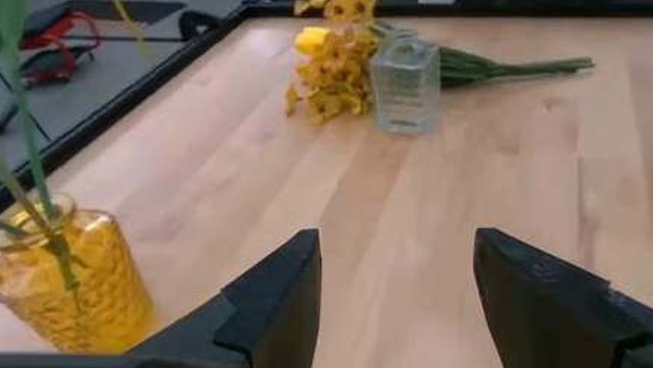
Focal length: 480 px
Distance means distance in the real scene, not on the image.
Straight-line distance, the spot at x=613, y=108 to the spot at x=488, y=42: 19.4 centimetres.
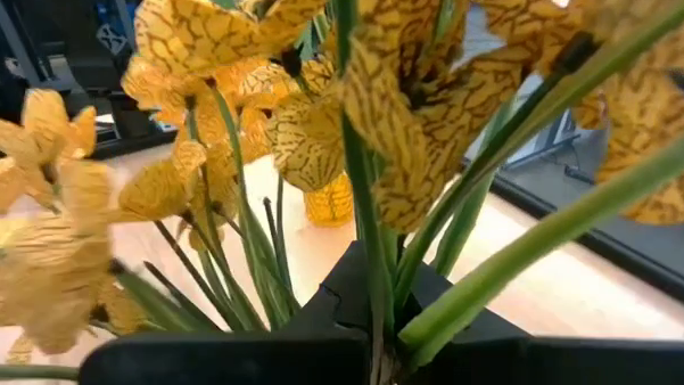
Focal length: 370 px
Straight-line distance, the spot at x=501, y=320 to the yellow sprays @ x=375, y=273: 2.6 centimetres.
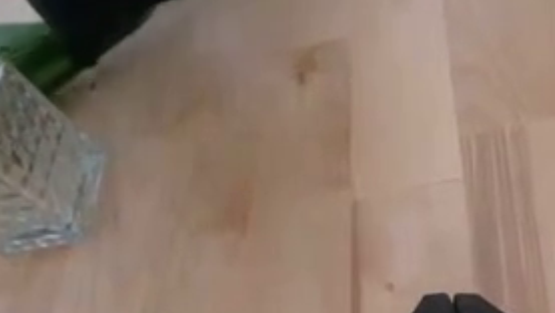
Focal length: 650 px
Straight-line distance, the spot at x=191, y=229 to the spot at x=209, y=1: 16.0 centimetres.
